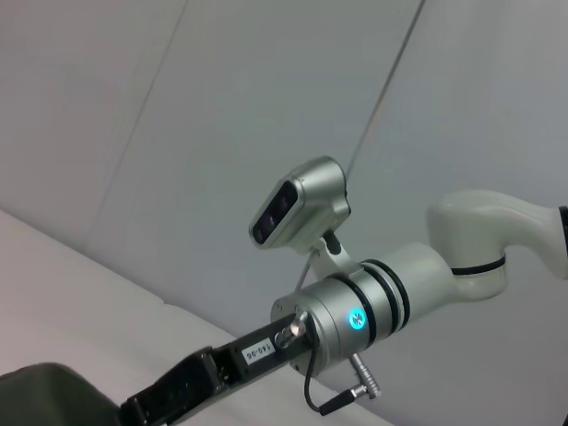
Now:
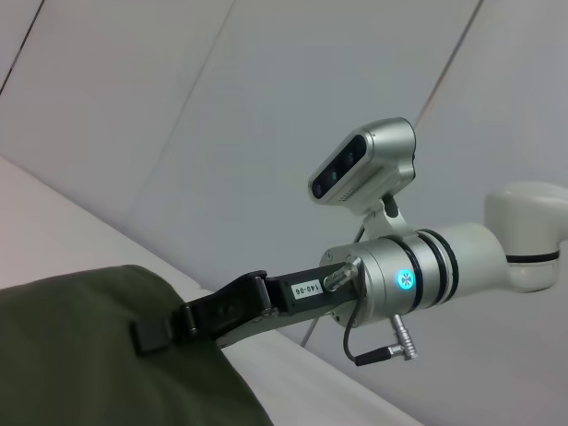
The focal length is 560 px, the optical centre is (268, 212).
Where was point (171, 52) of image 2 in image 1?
[120, 68]
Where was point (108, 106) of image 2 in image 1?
[59, 125]
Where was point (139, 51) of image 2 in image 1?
[88, 68]
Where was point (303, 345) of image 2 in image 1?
hidden
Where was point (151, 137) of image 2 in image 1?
[105, 155]
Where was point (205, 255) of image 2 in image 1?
[166, 270]
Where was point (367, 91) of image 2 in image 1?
[317, 98]
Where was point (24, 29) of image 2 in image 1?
out of view
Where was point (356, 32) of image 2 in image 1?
[303, 41]
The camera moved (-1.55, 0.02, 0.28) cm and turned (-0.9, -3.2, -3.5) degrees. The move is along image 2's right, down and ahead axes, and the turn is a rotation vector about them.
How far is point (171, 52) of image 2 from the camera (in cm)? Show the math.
Same point in image 1: (120, 68)
Lens distortion: small
Corrected for the turn = (120, 68) rotated by (0.9, 3.2, 3.5) degrees = (162, 53)
Shift in x = 162 - 171 = -9 px, too small to triangulate
Depth: about 102.0 cm
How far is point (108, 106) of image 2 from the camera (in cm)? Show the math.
Same point in image 1: (59, 125)
Lens distortion: small
Corrected for the turn = (59, 125) rotated by (0.9, 3.2, 3.5) degrees = (99, 106)
Shift in x = 99 - 108 = -9 px, too small to triangulate
Depth: about 105.8 cm
